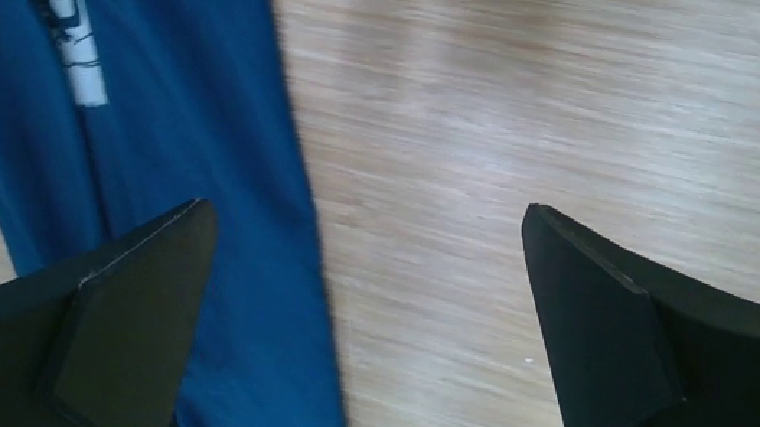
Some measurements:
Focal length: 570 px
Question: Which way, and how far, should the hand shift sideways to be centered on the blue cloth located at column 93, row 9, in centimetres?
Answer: Left 12.8 cm

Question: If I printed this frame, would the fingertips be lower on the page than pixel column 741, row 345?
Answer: No

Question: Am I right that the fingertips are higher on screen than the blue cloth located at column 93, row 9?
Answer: No

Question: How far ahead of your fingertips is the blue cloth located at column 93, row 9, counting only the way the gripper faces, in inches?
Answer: 5.2 in

